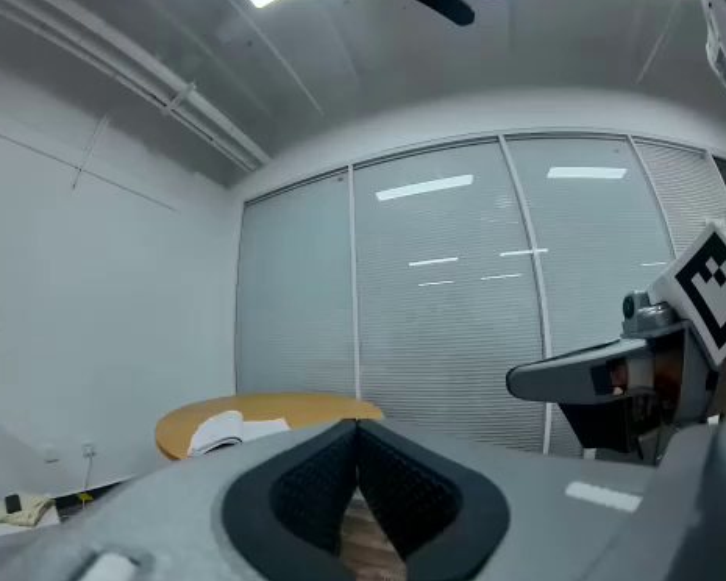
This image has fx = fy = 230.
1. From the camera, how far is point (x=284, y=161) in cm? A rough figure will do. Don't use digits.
Two hundred seven centimetres
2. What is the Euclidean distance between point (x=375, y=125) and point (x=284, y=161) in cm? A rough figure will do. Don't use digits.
Ninety centimetres
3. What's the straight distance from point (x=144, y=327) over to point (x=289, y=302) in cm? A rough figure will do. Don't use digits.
One hundred eleven centimetres
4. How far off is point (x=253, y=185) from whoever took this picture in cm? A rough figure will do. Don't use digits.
Two hundred fifteen centimetres
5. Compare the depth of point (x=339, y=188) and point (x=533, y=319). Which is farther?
Point (x=339, y=188)
